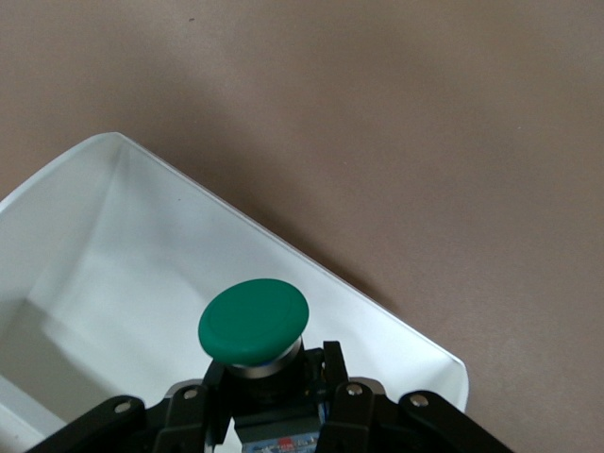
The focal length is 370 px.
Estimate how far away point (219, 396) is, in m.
0.124
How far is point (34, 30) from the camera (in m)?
0.328
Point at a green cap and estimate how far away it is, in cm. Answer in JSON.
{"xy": [257, 318], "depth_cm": 12.5}
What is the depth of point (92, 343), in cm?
24.0
